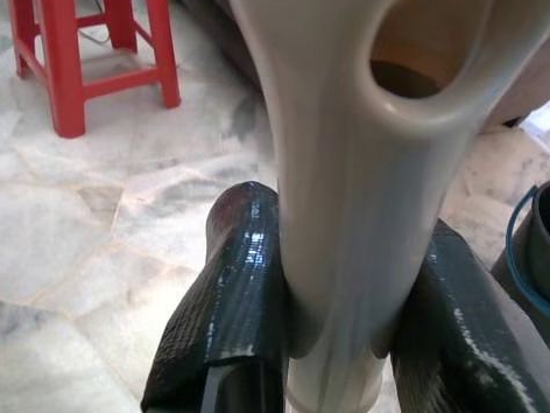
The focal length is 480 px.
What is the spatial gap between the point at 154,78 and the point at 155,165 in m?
0.22

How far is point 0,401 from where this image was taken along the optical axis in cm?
76.1

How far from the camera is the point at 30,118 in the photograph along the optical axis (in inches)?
43.68

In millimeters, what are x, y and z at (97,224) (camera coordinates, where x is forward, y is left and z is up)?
(957, 354, -35)

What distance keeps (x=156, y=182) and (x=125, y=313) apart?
0.31 m

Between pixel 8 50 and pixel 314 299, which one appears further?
pixel 8 50

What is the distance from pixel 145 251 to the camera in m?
0.94

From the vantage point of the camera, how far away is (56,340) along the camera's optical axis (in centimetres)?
82.0

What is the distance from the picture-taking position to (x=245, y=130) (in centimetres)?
120.3

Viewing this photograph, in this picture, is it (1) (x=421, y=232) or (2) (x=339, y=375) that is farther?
(2) (x=339, y=375)

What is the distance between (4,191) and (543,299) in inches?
41.56

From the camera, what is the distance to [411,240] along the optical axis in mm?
60

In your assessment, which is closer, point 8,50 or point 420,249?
point 420,249

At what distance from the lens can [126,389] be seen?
78.7 centimetres

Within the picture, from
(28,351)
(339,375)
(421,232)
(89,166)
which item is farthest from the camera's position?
(89,166)

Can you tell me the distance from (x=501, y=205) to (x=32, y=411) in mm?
1080

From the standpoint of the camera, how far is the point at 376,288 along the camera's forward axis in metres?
0.06

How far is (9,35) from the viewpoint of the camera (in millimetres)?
1293

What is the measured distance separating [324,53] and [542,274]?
88.8 centimetres

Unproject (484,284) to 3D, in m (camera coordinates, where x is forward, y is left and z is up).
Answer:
(0.065, -0.029, -0.011)

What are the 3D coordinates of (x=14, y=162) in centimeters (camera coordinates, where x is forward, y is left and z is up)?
(102.1, 55.3, 9.4)

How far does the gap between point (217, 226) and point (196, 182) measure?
99.6 centimetres

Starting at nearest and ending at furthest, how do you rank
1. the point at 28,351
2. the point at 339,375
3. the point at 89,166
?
the point at 339,375
the point at 28,351
the point at 89,166
